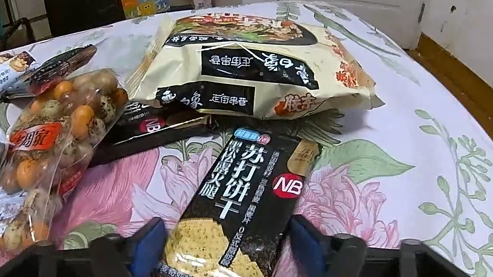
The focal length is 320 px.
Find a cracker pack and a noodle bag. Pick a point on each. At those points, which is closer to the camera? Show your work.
Cracker pack: at (240, 214), depth ≈ 14.0 cm
Noodle bag: at (257, 67), depth ≈ 18.6 cm
Comparison: 14.0 < 18.6
Closer to the camera: cracker pack
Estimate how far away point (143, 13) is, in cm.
149.1
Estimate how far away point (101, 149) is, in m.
0.191
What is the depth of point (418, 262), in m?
0.077
